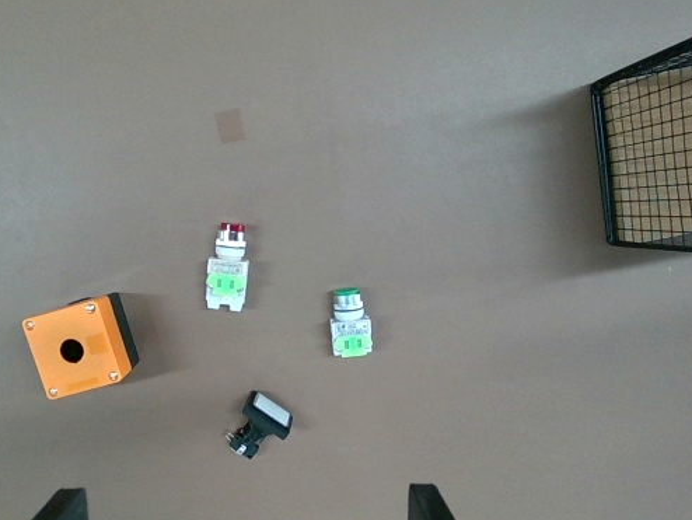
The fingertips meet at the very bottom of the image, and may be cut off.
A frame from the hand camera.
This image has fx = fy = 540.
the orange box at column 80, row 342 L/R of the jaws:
left
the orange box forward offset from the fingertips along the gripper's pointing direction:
0.320 m
